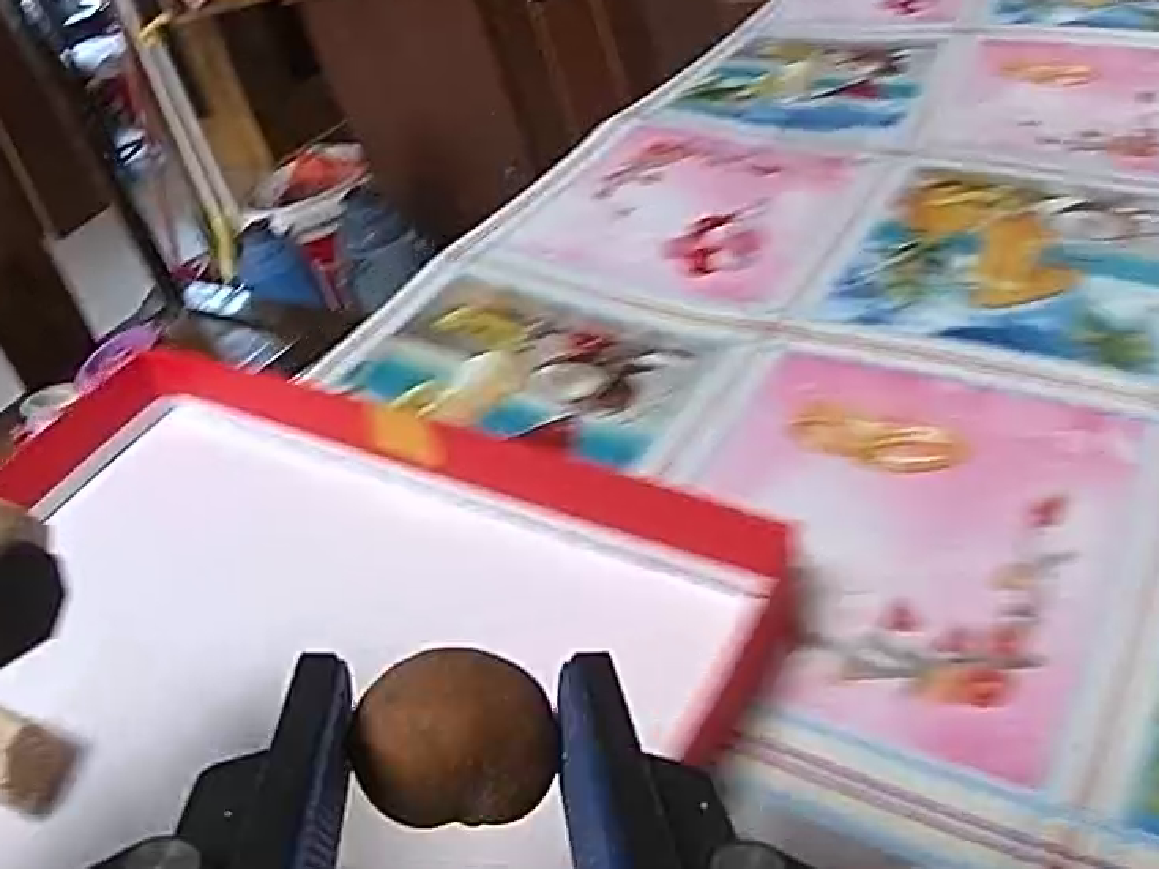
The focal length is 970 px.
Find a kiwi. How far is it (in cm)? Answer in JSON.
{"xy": [453, 737], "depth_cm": 10.4}
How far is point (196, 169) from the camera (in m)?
2.043
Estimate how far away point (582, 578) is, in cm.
24.0
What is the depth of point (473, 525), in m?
0.266
